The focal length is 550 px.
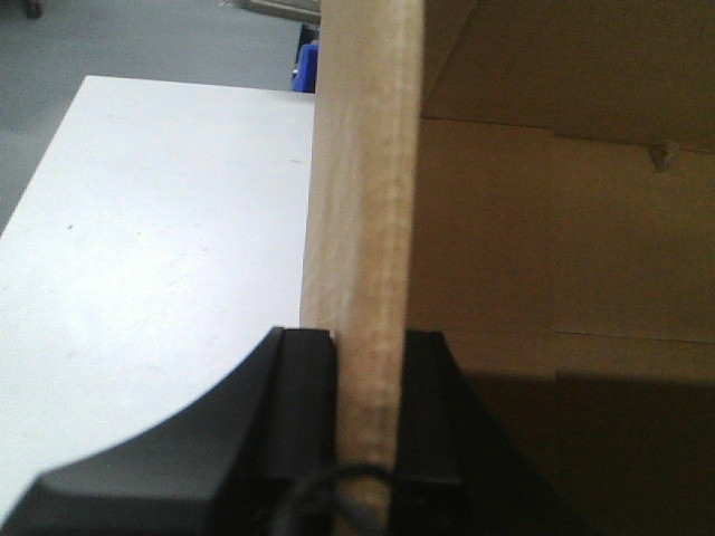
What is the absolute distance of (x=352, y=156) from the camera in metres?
0.106

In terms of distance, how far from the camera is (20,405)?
1.518 feet

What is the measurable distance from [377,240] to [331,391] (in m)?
0.027

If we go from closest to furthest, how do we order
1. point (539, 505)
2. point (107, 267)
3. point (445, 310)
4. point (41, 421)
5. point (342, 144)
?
1. point (539, 505)
2. point (342, 144)
3. point (445, 310)
4. point (41, 421)
5. point (107, 267)

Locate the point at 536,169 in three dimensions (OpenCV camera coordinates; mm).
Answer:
(128, -49, 368)

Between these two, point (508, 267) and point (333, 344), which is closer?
point (333, 344)

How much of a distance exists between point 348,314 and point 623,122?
332 mm

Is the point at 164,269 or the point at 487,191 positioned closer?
the point at 487,191

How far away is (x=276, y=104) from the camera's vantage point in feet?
2.349

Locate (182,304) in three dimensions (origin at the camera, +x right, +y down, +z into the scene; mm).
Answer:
(-156, 59, 532)

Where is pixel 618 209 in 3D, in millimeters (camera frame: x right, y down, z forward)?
(184, -23, 374)

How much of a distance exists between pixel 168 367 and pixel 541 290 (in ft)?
1.058

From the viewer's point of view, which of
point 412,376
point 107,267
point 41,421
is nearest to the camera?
point 412,376

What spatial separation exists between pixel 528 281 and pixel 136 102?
54.6cm

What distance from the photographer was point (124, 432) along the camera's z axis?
452 mm

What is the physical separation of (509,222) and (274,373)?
289mm

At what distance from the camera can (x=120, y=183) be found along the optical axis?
2.014 feet

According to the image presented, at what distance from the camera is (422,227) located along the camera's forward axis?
0.352m

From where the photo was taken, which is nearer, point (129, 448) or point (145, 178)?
point (129, 448)

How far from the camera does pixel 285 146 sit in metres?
0.673

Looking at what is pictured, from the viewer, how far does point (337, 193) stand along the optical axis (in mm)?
133

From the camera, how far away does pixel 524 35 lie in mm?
277

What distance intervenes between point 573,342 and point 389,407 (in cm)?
30.8
